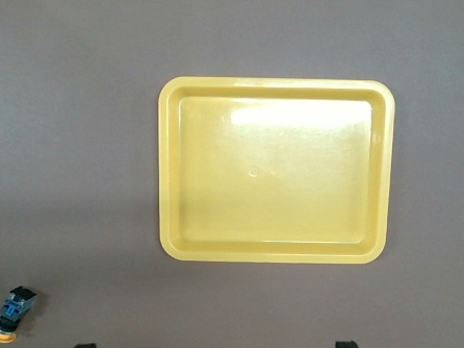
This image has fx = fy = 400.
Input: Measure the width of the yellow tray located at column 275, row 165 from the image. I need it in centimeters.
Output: 33.3 cm
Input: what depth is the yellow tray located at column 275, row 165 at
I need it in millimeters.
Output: 603 mm
